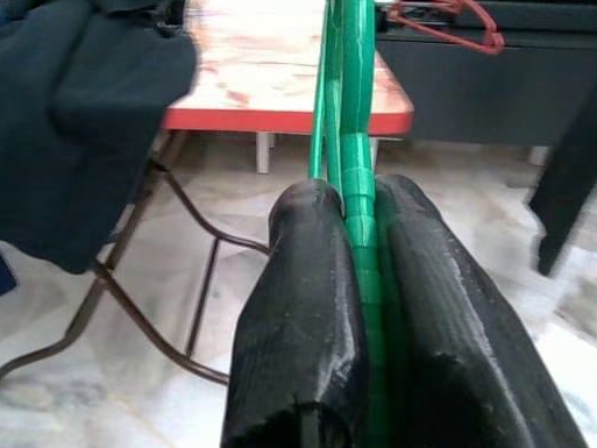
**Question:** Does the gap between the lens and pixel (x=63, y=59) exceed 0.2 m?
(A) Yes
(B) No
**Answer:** A

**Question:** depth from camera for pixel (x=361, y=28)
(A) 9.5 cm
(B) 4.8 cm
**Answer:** A

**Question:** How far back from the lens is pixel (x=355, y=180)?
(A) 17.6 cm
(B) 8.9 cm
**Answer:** B

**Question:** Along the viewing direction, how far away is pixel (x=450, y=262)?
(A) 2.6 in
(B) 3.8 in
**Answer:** A

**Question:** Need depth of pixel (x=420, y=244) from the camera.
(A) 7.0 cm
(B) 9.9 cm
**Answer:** A

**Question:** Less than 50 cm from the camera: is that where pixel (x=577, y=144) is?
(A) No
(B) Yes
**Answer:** A

